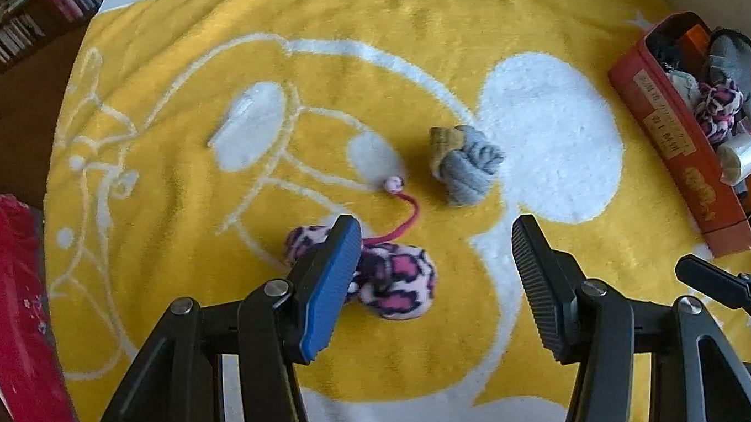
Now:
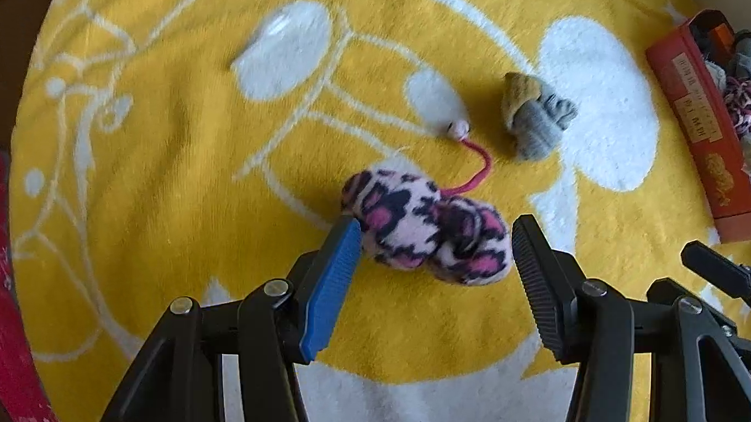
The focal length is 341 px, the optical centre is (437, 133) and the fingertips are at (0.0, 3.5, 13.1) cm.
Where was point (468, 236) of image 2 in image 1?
[381, 278]
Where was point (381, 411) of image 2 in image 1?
out of view
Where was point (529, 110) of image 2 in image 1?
[451, 160]
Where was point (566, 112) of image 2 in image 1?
[490, 157]
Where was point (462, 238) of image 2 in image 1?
[376, 280]
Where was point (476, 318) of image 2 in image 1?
[421, 348]
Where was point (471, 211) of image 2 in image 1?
[384, 257]
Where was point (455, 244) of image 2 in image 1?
[374, 284]
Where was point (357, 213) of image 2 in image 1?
[292, 260]
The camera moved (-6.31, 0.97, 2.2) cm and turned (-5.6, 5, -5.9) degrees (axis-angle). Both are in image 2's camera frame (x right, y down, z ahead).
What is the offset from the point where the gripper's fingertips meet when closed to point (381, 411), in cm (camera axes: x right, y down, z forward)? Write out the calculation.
Same point in image 1: out of view, so can't triangulate
Depth by eye ≈ 14.1 cm
Right of the camera ≈ -3.1 cm
Down from the camera ≈ 15.4 cm
From the fingertips = (right, down, depth) - fingertips = (-3.1, 15.4, 14.1) - (0.0, 3.5, 13.1) = (-3.1, 11.9, 1.0) cm
If I closed now, would that point be between the fingertips? no
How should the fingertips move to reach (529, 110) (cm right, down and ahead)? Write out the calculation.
Same point in image 1: (451, 160)
Lens distortion: small
With the camera's turn undone = (451, 160) rotated by (5.6, -5, 5.9) degrees = (420, 126)
Parallax in x = 420 - 529 = -109 px
Pixels from centre = 420 - 437 = -17 px
Depth = (focal length * move right - pixels from centre * move ahead) / parallax = (341 * (-6.31) - (-17) * 2.2) / (-109) = (-2151.71 - (-37.4)) / (-109) = -2114.31 / (-109) = 19.4 cm
Right of the camera ≈ 5.4 cm
Down from the camera ≈ -1.4 cm
From the fingertips = (right, down, depth) - fingertips = (5.4, -1.4, 19.4) - (0.0, 3.5, 13.1) = (5.4, -4.9, 6.3) cm
If I closed now, would that point be between the fingertips? no
